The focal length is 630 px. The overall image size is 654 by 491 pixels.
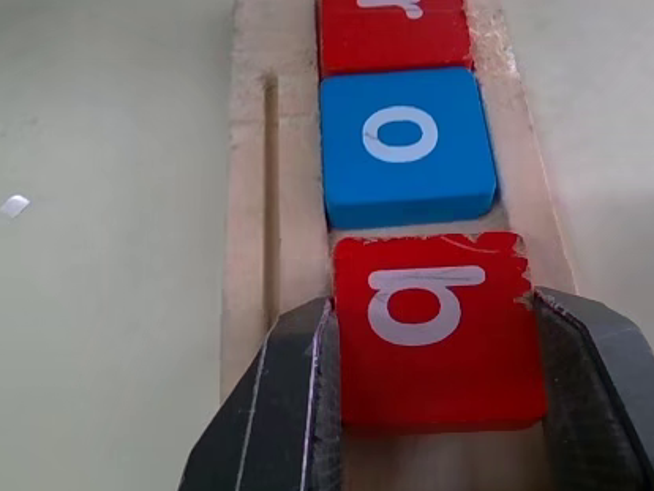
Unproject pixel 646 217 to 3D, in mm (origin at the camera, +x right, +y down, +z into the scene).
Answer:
(62, -6, 116)

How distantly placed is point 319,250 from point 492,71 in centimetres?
5.5

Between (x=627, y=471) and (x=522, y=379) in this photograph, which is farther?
(x=522, y=379)

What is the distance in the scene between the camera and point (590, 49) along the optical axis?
0.140m

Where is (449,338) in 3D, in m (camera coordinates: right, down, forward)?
(0.018, 0.014, 0.092)

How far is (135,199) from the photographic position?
131 mm

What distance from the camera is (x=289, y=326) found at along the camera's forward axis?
0.286ft

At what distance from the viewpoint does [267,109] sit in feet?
0.437

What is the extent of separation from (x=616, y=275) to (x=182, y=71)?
0.105 metres

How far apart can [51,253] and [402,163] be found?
7.1cm

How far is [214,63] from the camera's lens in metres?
0.149

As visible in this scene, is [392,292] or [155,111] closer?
[392,292]

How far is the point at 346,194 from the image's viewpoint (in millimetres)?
113

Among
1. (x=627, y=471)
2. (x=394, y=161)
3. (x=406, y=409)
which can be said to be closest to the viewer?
(x=627, y=471)

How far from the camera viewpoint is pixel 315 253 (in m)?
0.114

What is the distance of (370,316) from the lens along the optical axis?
0.095 m

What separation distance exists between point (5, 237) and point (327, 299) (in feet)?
0.242

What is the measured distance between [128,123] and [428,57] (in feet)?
0.220

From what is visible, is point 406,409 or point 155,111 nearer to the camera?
point 406,409

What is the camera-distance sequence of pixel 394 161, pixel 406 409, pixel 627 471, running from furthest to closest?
pixel 394 161, pixel 406 409, pixel 627 471

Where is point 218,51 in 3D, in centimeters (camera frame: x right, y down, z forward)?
(-2.5, -4.6, 15.1)

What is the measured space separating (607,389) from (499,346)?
2.6 centimetres

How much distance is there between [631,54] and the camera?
0.138m
